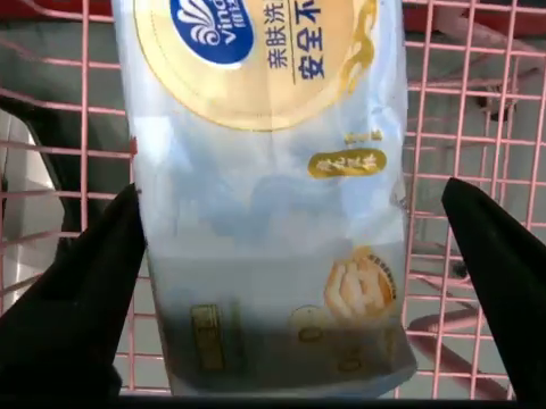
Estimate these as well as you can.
depth of the spot at (317, 335): 3.7 inches
range to the spot at (170, 103): 3.6 inches
range the spot at (375, 333) to the spot at (164, 231): 2.3 inches
the spot at (212, 370) camera depth: 3.8 inches
the spot at (317, 335) ↔ the spot at (488, 230) distance: 2.1 inches
range to the spot at (488, 230): 3.9 inches
depth of the spot at (164, 231): 3.7 inches
